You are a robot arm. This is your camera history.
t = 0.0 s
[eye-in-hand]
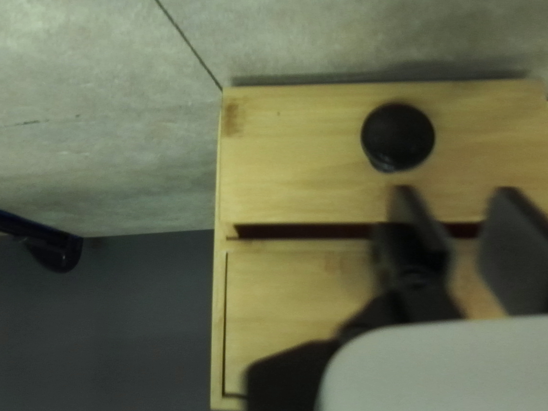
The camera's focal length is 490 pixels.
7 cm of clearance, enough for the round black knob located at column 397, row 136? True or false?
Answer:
True
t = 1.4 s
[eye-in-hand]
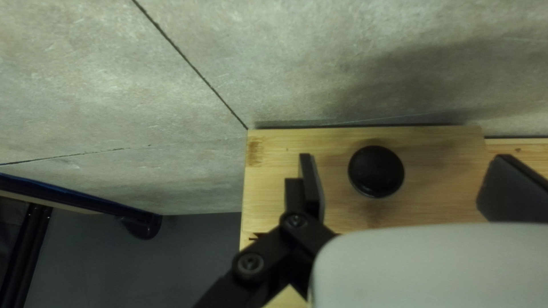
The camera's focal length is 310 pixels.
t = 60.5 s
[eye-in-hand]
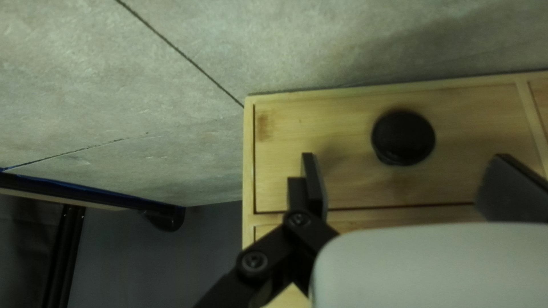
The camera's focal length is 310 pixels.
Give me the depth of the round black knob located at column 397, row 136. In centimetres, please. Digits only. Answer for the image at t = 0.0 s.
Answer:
22.4
